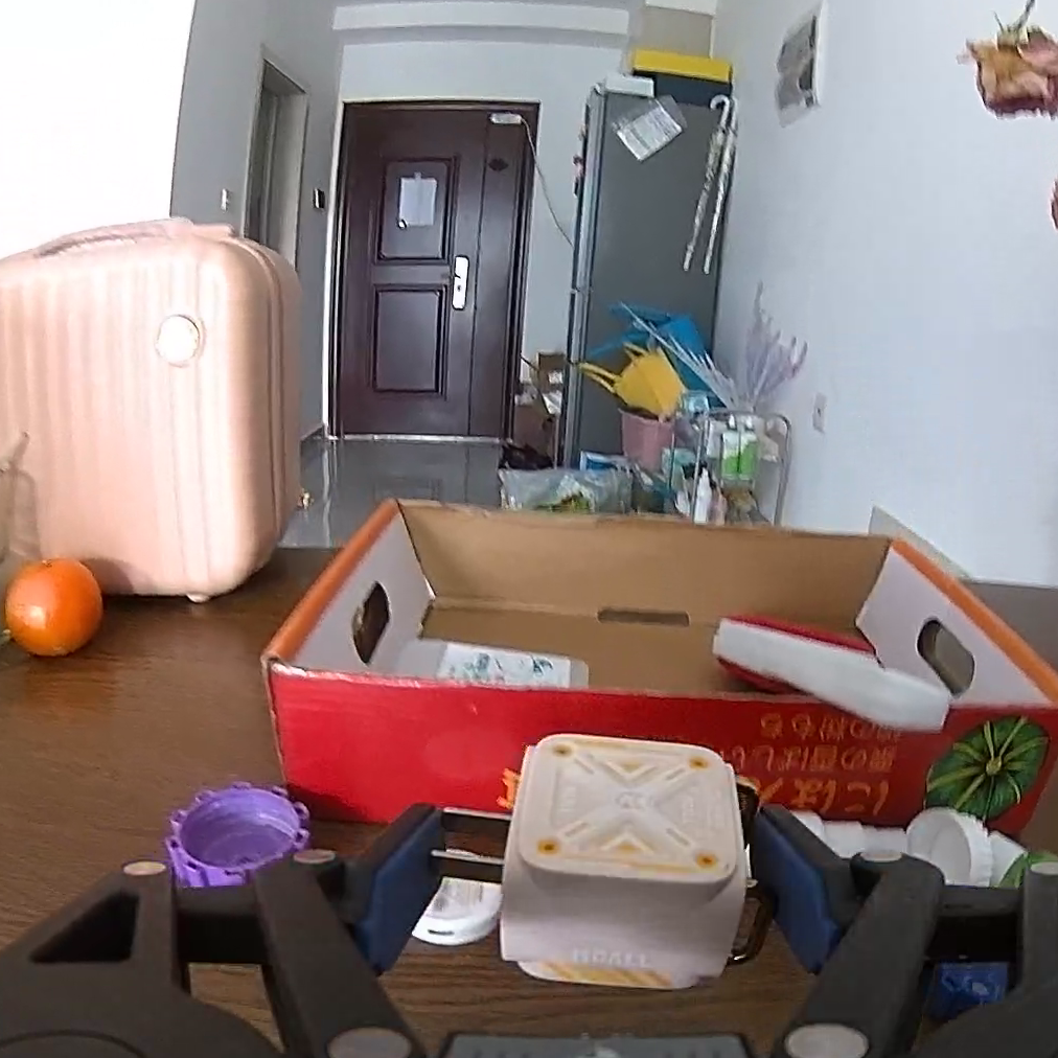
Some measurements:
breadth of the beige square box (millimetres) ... 40
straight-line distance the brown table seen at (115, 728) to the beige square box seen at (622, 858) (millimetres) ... 334
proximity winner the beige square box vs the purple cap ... beige square box
